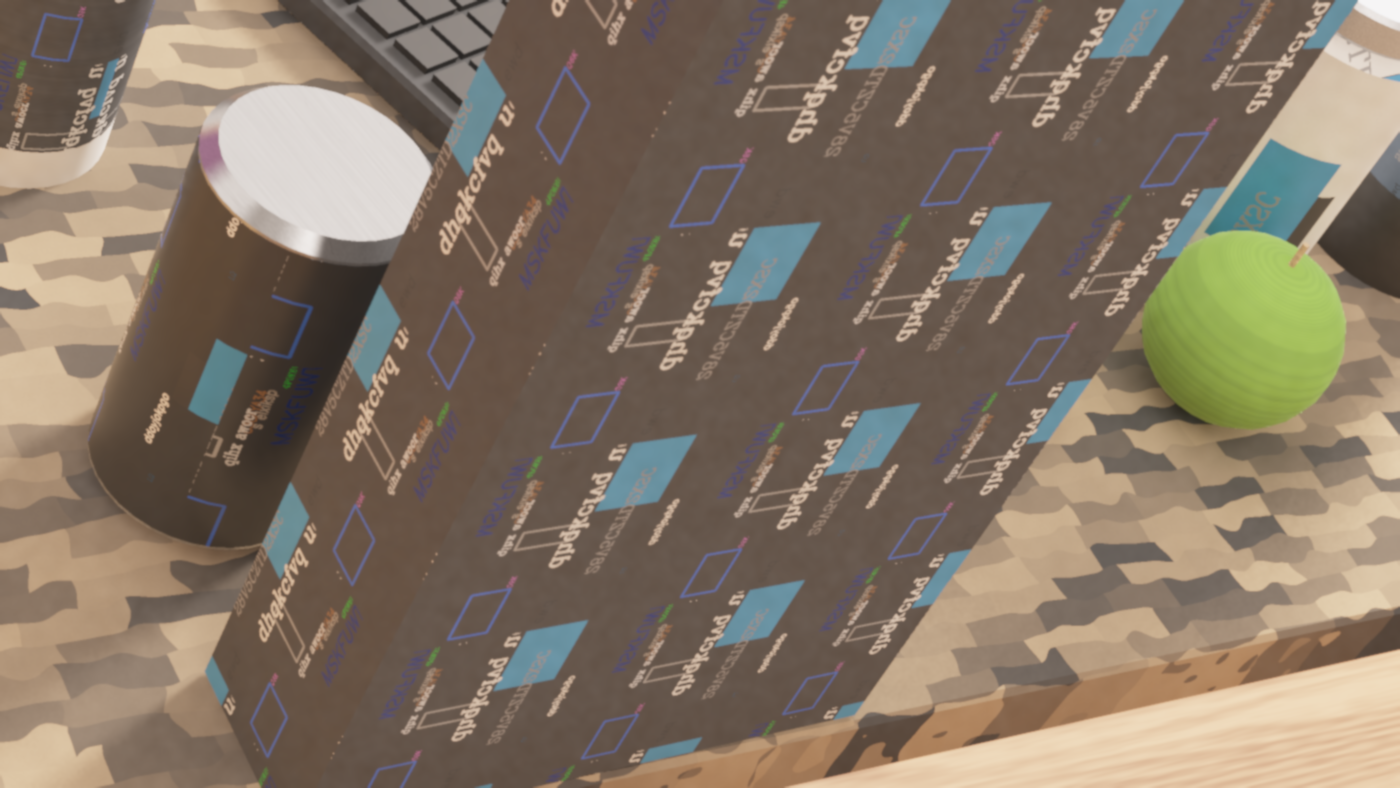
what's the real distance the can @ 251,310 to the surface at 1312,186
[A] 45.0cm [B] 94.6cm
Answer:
[A] 45.0cm
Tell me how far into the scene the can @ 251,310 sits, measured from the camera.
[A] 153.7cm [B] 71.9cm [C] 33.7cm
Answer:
[B] 71.9cm
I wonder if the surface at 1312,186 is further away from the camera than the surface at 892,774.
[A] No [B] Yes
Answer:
[A] No
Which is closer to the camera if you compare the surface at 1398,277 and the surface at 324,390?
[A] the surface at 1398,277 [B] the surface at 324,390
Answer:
[B] the surface at 324,390
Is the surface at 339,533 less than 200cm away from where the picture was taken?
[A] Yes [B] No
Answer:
[A] Yes
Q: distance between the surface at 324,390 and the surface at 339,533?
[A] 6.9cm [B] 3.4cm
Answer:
[A] 6.9cm
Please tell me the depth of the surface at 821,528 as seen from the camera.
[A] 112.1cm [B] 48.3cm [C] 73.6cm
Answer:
[C] 73.6cm
